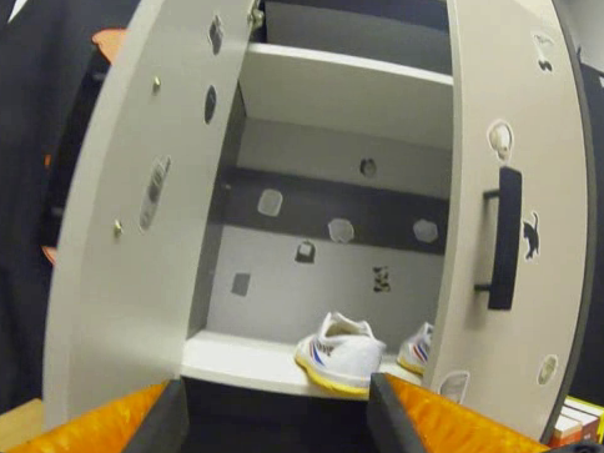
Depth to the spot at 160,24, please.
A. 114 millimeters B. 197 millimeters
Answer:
B
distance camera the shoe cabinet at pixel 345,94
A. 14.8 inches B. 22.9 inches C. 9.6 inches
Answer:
B
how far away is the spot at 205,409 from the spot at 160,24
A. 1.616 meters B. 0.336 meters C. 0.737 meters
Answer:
C
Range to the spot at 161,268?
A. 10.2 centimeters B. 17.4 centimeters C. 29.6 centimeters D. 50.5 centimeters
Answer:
C
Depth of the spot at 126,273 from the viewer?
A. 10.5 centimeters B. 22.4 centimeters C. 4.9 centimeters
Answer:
B
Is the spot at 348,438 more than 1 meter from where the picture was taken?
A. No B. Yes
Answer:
A
